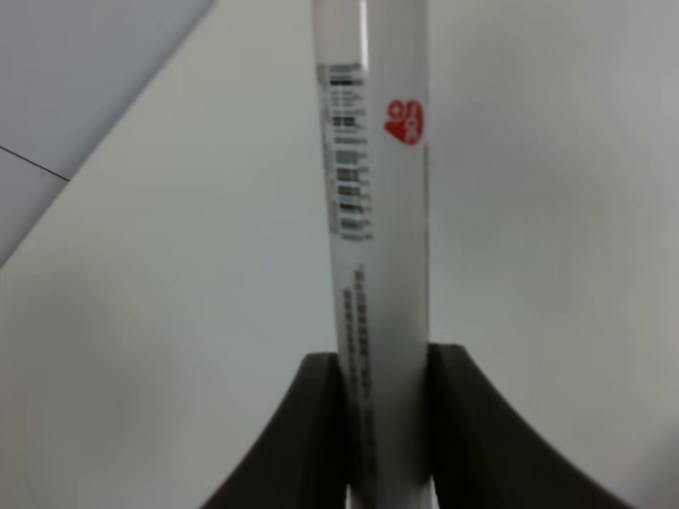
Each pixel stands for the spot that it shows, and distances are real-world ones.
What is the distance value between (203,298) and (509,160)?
21.9cm

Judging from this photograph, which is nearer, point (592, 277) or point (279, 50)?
point (592, 277)

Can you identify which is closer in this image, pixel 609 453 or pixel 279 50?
pixel 609 453

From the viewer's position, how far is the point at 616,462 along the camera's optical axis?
12.19 inches

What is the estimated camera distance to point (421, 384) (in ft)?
0.355

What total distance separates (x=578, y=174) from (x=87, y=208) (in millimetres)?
362

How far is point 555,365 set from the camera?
1.095 feet

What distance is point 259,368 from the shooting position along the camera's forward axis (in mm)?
403

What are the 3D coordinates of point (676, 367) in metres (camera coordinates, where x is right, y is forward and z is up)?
(0.164, 0.313, -0.053)

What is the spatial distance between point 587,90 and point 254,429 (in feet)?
0.924

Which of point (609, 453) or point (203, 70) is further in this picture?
point (203, 70)

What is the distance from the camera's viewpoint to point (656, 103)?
356 mm

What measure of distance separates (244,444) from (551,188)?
0.236m

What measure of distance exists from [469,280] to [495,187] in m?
0.059

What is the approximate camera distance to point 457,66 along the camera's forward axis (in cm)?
41.3

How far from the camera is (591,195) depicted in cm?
35.4

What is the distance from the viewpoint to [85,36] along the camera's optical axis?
1.587 feet

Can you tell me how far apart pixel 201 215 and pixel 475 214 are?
0.652 ft

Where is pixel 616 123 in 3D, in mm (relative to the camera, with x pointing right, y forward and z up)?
(156, 361, 76)

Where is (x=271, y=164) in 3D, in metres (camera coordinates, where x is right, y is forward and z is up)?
(-0.047, 0.451, 0.066)

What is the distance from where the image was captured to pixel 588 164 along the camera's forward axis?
0.360m
